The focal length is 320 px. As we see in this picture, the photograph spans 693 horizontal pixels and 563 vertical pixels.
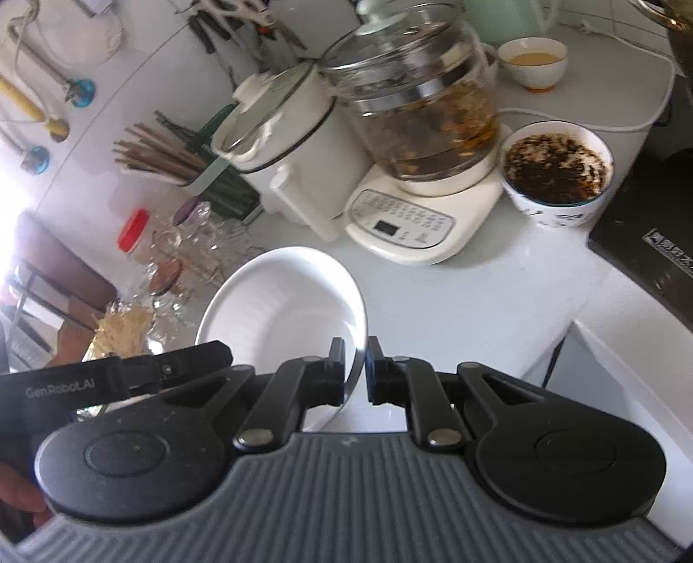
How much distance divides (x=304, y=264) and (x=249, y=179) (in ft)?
0.933

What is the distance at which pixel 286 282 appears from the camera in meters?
0.172

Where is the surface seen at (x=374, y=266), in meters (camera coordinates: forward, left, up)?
(0.375, -0.027, -0.001)

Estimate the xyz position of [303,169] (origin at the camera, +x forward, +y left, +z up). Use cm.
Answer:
(36.9, 5.6, 11.5)

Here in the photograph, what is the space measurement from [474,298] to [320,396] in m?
0.240

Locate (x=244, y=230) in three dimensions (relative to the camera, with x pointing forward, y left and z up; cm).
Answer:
(43.2, 14.8, 4.9)

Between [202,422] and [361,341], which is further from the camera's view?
[361,341]

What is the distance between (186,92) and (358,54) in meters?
0.406

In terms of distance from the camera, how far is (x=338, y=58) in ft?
0.816

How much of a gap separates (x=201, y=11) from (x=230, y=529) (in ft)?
1.961

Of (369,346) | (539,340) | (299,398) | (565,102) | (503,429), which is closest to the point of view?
(503,429)

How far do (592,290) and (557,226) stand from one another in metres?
0.069

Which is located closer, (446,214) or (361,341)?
(361,341)

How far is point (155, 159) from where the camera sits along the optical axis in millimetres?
434

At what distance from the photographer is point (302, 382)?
84 millimetres

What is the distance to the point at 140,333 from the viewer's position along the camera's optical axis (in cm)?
43.1

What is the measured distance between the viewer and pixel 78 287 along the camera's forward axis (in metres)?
0.472

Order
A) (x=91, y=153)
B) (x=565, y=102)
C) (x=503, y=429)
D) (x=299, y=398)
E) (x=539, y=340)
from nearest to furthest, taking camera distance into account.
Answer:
(x=503, y=429) < (x=299, y=398) < (x=539, y=340) < (x=565, y=102) < (x=91, y=153)

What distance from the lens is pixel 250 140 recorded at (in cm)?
33.2

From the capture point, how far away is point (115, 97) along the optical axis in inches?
15.57

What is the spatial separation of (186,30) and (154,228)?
0.371 m

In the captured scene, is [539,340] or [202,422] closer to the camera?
[202,422]

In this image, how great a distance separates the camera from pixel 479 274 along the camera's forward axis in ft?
0.995
